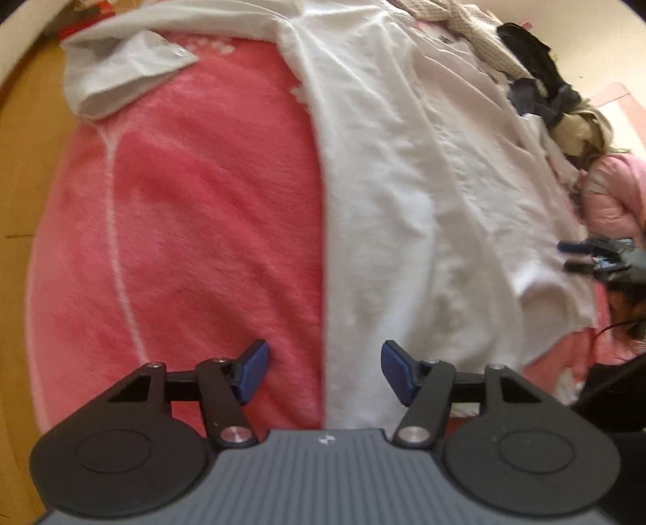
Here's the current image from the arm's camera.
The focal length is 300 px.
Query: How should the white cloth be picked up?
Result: Pinch a loose fold or edge of the fabric and lift it slowly so it doesn't snag.
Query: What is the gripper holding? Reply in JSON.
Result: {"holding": null}
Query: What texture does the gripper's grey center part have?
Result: Parallel ridges
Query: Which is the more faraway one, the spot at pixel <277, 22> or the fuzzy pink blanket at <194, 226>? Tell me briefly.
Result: That's the spot at pixel <277, 22>.
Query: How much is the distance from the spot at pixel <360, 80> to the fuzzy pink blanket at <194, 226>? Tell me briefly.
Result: About 23.5cm.
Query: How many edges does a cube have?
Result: 12 edges
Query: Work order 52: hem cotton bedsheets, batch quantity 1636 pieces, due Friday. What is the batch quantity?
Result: The batch quantity is 1636 pieces.
